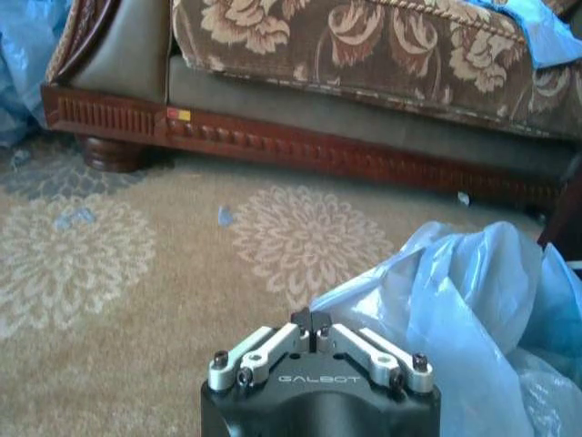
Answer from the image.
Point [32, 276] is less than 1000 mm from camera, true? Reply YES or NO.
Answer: YES
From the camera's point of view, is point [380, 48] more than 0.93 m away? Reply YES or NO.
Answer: NO
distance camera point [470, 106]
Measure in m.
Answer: Estimated at 0.801 m.
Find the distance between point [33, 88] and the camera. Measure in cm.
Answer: Estimated at 73.1 cm.
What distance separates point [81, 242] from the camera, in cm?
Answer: That's 58.3 cm.
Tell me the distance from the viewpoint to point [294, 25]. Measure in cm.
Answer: 65.7 cm, roughly.
